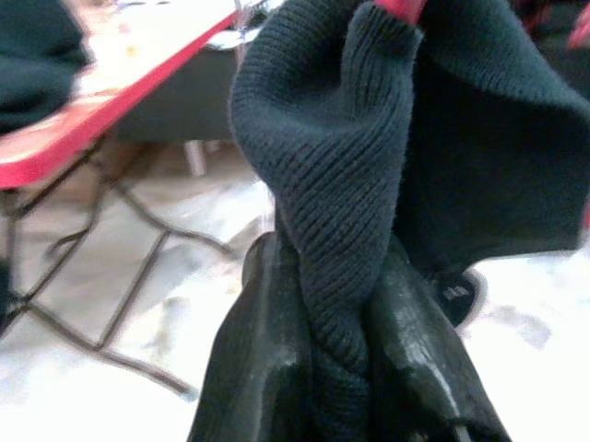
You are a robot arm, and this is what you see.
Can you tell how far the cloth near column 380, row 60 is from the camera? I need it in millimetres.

58 millimetres

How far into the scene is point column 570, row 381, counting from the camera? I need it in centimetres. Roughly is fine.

82 centimetres

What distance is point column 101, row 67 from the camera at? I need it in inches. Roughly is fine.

24 inches

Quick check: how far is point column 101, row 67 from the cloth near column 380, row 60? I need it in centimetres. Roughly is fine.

67 centimetres

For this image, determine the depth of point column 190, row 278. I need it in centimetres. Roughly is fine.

108 centimetres

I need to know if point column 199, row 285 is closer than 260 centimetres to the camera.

Yep

